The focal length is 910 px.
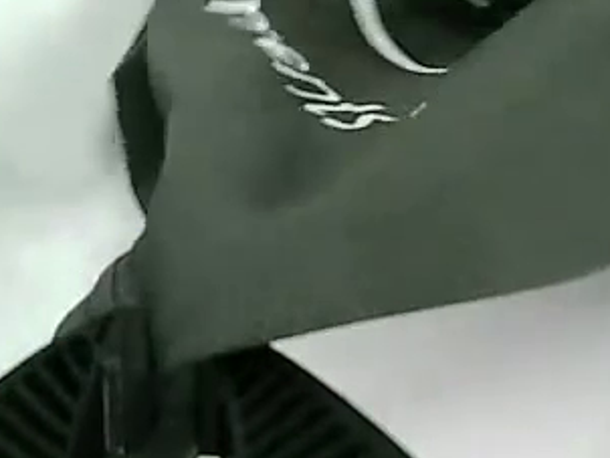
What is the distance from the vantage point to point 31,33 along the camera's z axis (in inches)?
9.96

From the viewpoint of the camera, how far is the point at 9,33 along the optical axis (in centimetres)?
25.3

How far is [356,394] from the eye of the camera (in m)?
0.257

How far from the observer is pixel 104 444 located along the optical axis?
11.6 cm

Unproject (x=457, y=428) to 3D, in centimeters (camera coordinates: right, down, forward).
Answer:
(4.1, 5.4, 25.6)

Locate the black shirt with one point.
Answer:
[536, 178]

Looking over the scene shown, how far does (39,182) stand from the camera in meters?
0.256

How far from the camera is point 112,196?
0.837 ft

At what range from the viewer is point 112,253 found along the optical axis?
0.842 ft

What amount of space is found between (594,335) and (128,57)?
5.65 inches

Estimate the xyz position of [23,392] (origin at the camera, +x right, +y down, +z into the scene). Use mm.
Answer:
(-34, 20, 108)

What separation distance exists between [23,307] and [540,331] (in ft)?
0.474

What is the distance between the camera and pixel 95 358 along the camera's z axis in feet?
0.389

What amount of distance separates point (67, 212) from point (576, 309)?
142 millimetres

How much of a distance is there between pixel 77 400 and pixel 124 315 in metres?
0.020
